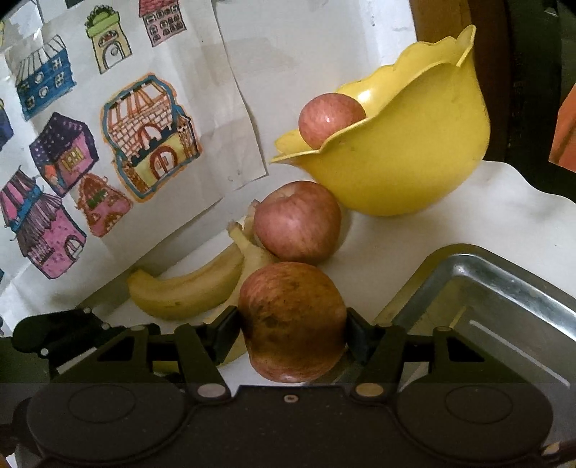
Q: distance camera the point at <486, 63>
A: By my estimate, the point at <486, 63> is 20.9 cm from the camera.
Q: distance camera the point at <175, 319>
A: By my estimate, the point at <175, 319> is 21.1 cm from the camera.
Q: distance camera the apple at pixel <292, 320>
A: By my estimate, the apple at pixel <292, 320> is 10.9 cm from the camera.
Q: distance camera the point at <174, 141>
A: By my estimate, the point at <174, 141> is 21.2 cm from the camera.
